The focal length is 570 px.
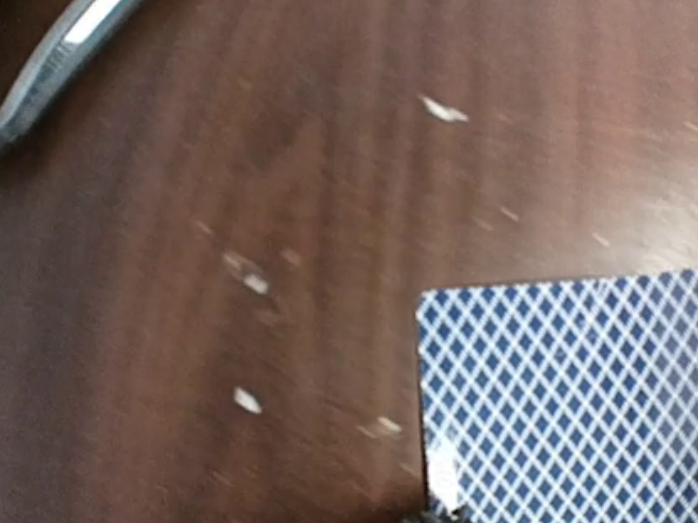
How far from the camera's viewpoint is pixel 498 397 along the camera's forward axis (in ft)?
0.327

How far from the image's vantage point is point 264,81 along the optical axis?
11.0cm

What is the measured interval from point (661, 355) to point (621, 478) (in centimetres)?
2.6

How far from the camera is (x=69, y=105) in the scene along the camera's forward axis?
111mm

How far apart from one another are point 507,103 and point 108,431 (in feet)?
0.335

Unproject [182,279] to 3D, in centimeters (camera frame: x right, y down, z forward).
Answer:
(-3.2, 0.4, 10.5)

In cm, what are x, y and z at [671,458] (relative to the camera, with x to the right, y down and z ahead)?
(6.4, 4.1, 9.6)

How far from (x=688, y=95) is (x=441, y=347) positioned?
80mm

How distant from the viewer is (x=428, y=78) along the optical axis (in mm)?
109

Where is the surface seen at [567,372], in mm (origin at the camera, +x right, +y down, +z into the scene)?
(41, 21, 100)

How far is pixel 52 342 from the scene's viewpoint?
0.340ft

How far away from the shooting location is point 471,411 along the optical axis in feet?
0.327

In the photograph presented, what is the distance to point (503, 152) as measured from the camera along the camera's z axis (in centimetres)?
10.6

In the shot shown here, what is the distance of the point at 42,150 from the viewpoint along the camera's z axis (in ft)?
0.359

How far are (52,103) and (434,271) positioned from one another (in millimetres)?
89

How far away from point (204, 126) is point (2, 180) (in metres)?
0.048

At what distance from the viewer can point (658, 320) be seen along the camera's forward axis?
0.330 feet

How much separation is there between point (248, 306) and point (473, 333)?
4.2 cm
